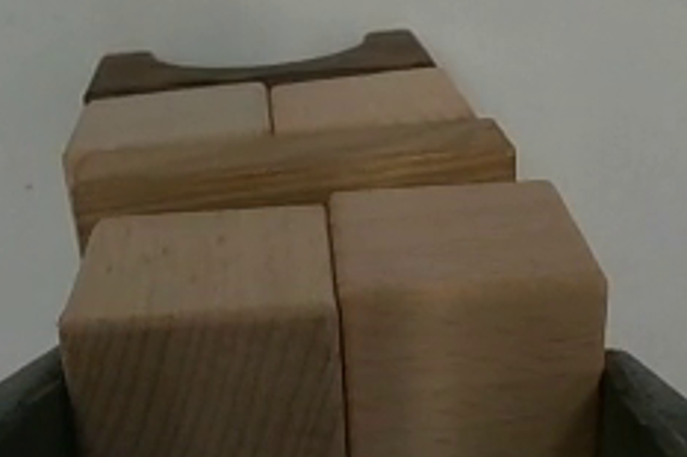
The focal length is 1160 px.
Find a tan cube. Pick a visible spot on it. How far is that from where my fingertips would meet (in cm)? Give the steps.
Where the fingertips would meet: at (345, 373), depth ≈ 14.9 cm
Tan cube: at (470, 287), depth ≈ 12.7 cm
Forward = object depth − fingertip depth = 12.7 − 14.9 = -2.2 cm
Right of the fingertips ≈ 1.4 cm
Down from the fingertips ≈ -1.2 cm
Straight-line distance = √(forward² + right² + down²) = √((-2.2)² + 1.4² + (-1.2)²) = 2.9 cm
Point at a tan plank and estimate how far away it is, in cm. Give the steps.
Pixel: (293, 169)
Opposite edges: (71, 199), (506, 138)
Size in the image = √((506 − 71)² + (199 − 138)²) = 439 px
True size ≈ 6.0 cm
Depth = focal length × true size ÷ size in the image = 1160 × 6.0 ÷ 439 = 15.9 cm
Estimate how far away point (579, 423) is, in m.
0.134
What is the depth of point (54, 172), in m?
0.225
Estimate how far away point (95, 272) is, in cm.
13.3
